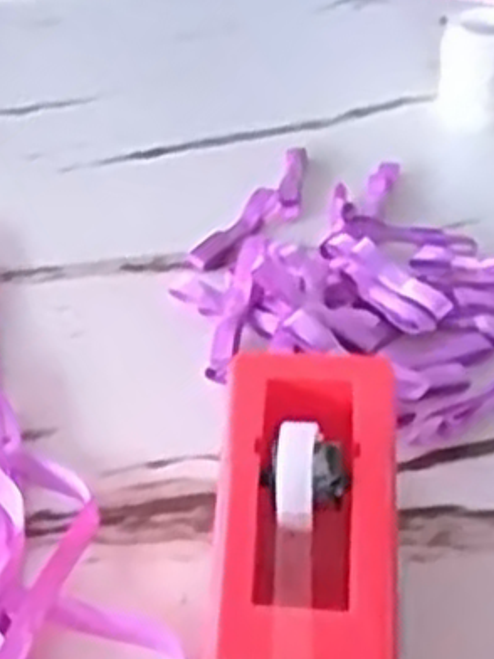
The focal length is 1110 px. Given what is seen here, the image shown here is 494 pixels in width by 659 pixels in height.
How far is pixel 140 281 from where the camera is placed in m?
0.556

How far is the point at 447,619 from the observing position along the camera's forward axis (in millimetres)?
400

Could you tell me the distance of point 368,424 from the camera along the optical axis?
1.238 feet

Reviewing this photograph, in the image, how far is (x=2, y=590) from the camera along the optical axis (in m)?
0.388

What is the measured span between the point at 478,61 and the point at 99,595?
38.9cm

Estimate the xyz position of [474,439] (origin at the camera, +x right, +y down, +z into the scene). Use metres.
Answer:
(0.092, 0.045, 0.464)

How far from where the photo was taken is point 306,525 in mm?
348

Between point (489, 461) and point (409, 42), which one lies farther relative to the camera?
point (409, 42)

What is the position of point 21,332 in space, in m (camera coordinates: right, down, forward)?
(-0.109, 0.001, 0.528)

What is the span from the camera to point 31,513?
0.435 meters

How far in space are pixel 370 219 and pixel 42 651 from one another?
290 millimetres

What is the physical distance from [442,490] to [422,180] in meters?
0.227

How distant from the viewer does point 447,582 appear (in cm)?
41.2

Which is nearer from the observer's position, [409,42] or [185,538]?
[185,538]

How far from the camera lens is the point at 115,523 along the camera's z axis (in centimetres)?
42.9

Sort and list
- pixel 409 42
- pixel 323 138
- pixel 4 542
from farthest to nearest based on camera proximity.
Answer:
pixel 409 42, pixel 323 138, pixel 4 542

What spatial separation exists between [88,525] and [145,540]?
0.023 m

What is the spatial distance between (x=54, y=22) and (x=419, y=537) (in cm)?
55.4

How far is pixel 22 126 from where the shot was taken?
68.5 cm

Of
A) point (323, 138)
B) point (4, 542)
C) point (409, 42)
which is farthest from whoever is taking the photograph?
point (409, 42)

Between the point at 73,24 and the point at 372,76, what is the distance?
0.753ft

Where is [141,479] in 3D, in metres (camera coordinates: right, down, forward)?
(-0.043, 0.061, 0.448)

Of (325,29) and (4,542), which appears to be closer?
(4,542)
